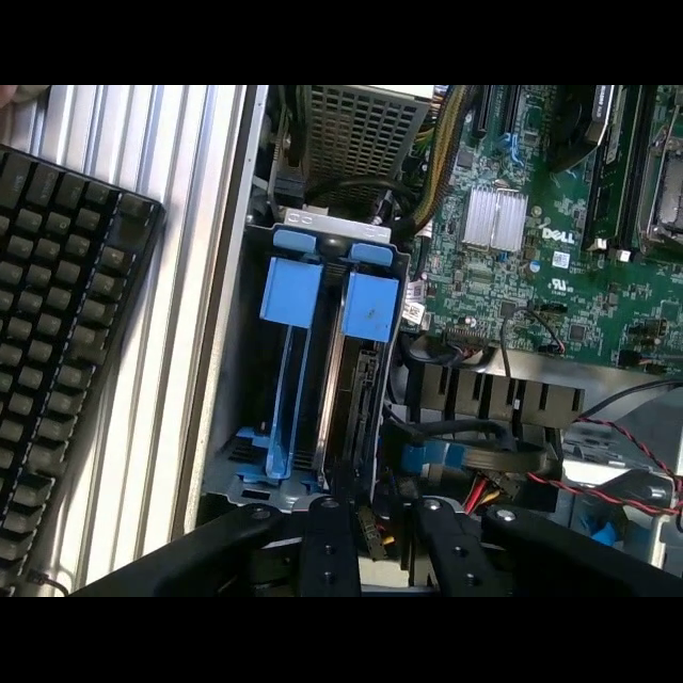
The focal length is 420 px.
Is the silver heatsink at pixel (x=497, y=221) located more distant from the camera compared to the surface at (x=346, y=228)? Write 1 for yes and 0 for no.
1
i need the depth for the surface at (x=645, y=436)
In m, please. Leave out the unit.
0.271
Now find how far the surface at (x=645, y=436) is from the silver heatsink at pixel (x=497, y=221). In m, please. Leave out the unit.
0.178
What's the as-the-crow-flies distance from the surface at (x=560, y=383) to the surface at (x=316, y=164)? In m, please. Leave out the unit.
0.256
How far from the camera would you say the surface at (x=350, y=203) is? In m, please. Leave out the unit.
0.301
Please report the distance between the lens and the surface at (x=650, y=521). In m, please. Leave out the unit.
0.183
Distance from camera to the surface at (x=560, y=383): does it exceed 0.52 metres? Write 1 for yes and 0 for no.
0
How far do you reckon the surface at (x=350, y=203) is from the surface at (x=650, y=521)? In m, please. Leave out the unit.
0.251
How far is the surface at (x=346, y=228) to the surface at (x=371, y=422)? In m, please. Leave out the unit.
0.083
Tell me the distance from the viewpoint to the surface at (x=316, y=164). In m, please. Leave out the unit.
0.244
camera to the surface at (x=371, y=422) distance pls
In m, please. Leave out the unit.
0.182
